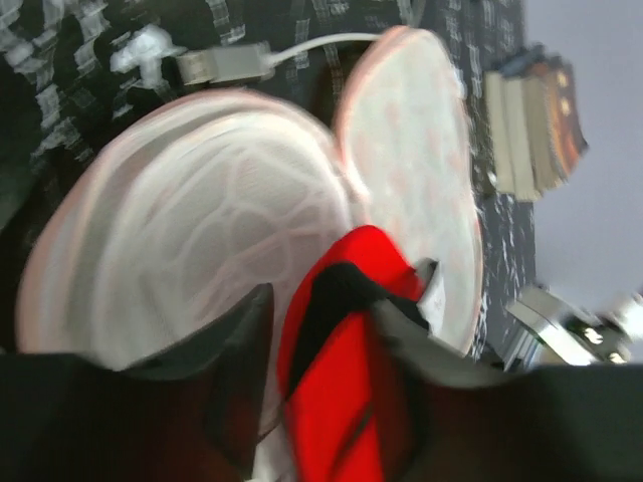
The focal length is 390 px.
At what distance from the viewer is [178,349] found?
83mm

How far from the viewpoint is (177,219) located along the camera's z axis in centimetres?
15.6

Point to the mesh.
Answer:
[192, 231]

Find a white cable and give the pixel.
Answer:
(226,65)

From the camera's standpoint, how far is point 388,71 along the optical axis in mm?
276

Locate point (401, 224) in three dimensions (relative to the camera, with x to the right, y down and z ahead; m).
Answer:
(0.062, -0.016, 0.312)

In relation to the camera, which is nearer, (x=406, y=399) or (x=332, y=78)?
(x=406, y=399)

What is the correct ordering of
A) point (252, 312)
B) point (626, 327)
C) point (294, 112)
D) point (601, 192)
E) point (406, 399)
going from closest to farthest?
point (406, 399) → point (252, 312) → point (294, 112) → point (626, 327) → point (601, 192)

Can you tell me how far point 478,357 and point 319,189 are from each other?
1.201 ft

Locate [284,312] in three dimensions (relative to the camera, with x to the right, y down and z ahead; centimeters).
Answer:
(-2.1, 3.7, 21.2)

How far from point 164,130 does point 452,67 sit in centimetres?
32.5

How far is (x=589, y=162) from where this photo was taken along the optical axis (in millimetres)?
611

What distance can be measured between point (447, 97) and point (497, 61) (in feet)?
0.566

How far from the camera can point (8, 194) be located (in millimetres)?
126

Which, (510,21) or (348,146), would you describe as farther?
(510,21)

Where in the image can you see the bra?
(347,403)

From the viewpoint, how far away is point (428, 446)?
6.6 centimetres

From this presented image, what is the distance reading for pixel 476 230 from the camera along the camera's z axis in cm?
41.8

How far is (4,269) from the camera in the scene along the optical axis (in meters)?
0.126

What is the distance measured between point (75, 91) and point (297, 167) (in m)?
0.096
